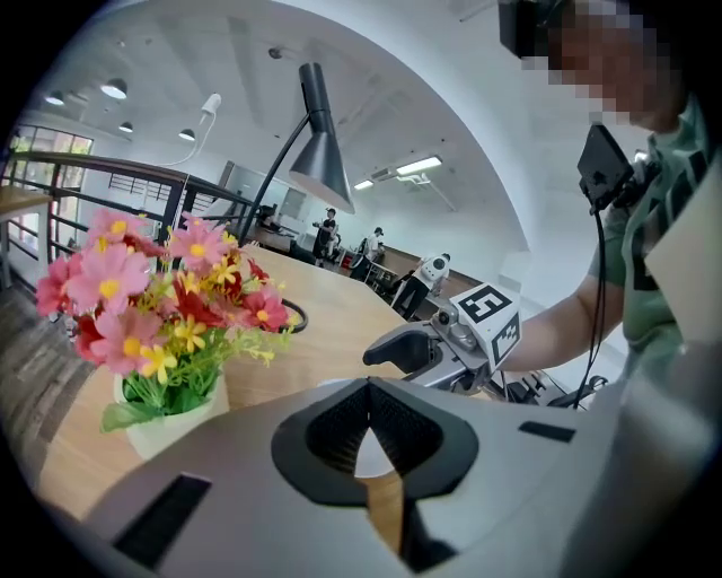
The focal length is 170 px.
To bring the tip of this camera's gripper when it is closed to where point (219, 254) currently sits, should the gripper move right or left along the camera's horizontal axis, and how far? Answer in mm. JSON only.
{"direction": "left", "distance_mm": 94}

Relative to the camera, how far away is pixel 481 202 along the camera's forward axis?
8.902 feet

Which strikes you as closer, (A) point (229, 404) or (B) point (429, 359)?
(A) point (229, 404)

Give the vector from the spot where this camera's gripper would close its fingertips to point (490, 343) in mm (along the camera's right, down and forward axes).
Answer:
(125, 0, 41)

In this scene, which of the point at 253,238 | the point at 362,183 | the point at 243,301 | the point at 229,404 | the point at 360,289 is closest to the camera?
the point at 243,301

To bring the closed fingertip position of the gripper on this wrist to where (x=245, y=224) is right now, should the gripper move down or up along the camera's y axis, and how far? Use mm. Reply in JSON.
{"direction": "up", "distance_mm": 179}

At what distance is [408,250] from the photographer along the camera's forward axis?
439.2 cm

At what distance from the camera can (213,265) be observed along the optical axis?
3.17 inches

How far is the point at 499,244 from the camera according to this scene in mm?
2488

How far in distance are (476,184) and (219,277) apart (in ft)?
11.835

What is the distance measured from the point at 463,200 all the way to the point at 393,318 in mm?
3858

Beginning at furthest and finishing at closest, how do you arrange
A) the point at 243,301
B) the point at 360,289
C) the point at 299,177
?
the point at 360,289, the point at 299,177, the point at 243,301

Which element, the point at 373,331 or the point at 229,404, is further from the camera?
the point at 373,331

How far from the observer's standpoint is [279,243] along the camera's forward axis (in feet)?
4.769

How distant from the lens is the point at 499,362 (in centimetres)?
16.7

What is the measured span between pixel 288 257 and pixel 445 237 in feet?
11.835

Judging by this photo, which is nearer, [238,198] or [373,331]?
[373,331]

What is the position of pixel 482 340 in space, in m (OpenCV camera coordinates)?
(0.127, 0.051, 0.156)

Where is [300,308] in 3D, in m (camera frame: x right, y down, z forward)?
(-0.164, 0.043, 0.432)

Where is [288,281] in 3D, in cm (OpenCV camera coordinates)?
(-27.6, -4.0, 59.8)

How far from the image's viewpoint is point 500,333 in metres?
0.152

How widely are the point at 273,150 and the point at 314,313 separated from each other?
662.1cm

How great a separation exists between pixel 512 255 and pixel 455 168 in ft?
5.923

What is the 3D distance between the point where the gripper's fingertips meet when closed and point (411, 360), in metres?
0.166

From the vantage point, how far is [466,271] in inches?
116.84

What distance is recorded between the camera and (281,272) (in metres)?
0.660

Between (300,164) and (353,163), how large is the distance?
5516 mm
